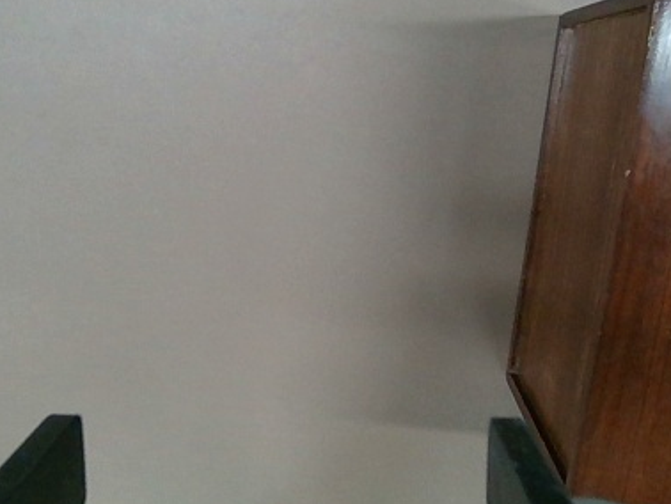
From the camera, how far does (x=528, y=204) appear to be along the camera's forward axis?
2.107ft

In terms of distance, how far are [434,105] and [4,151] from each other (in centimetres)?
41.3

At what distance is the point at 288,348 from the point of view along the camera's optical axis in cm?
68.9

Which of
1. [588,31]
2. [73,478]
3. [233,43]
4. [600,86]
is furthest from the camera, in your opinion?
[233,43]

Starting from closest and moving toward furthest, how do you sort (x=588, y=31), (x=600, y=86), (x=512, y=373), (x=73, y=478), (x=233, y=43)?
(x=73, y=478) < (x=600, y=86) < (x=588, y=31) < (x=233, y=43) < (x=512, y=373)

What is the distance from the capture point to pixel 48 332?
0.697 meters

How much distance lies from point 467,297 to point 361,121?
0.645 ft

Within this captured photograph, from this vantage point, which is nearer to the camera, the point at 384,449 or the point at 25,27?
the point at 25,27

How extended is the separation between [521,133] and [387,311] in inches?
8.26

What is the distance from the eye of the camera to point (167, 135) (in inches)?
25.29

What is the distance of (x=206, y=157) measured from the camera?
646 mm

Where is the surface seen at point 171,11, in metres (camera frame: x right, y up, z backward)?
(-0.151, 0.221, -0.614)

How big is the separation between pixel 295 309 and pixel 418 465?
0.204 metres

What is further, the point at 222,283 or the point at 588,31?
the point at 222,283

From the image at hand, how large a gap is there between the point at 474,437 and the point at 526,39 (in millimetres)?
388

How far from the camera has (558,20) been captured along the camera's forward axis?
600mm

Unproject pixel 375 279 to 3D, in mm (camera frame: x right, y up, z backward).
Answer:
(38, -26, -668)

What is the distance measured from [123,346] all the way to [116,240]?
110 millimetres

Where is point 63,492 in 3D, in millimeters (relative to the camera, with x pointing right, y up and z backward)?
(-56, -49, -143)

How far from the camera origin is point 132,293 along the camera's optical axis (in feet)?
2.241

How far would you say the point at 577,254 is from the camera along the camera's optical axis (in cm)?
50.5

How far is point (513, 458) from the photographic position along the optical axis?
13.4cm

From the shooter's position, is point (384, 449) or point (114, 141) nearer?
point (114, 141)
